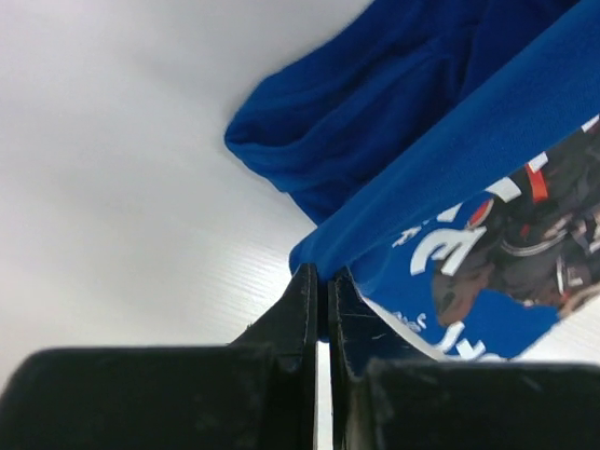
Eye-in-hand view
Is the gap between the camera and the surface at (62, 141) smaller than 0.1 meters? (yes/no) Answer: No
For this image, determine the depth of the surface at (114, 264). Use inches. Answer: 9.7 inches
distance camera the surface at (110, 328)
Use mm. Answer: 259 millimeters
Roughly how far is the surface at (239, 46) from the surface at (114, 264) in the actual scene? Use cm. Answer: 13.9 centimeters
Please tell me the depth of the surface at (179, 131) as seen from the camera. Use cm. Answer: 22.1 centimeters
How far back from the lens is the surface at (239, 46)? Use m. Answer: 0.209 meters
